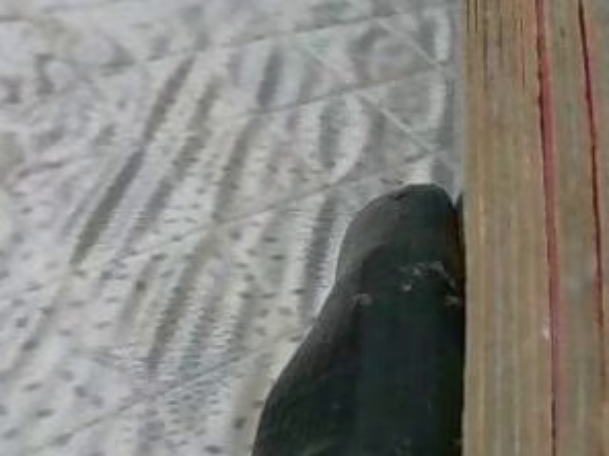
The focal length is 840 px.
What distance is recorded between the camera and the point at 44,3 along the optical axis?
0.748m

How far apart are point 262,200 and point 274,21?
244mm

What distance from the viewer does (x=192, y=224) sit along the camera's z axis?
57.4cm

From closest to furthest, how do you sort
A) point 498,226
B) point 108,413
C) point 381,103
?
point 498,226 < point 108,413 < point 381,103

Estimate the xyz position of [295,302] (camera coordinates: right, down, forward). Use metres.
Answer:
(-0.005, 0.046, 0.535)

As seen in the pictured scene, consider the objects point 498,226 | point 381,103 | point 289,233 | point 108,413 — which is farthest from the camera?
point 381,103

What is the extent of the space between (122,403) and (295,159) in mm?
236

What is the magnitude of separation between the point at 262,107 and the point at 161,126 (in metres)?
0.082

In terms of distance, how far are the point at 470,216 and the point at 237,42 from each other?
69.6cm

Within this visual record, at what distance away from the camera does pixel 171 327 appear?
511mm

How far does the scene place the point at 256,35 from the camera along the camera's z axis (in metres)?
0.754

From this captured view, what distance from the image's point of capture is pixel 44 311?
0.511m

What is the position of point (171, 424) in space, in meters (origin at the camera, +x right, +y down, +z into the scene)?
(-0.068, 0.103, 0.467)

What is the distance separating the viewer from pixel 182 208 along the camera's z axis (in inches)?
23.00

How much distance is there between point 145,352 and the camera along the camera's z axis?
498 mm

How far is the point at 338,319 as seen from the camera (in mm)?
71

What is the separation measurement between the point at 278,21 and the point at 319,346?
2.405ft

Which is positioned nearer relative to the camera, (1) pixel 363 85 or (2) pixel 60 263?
(2) pixel 60 263

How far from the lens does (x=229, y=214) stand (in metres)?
0.585

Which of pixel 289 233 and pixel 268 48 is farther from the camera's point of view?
pixel 268 48

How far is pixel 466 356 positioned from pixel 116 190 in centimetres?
54.5

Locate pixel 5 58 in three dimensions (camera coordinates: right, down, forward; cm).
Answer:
(-22.8, -13.2, 68.3)
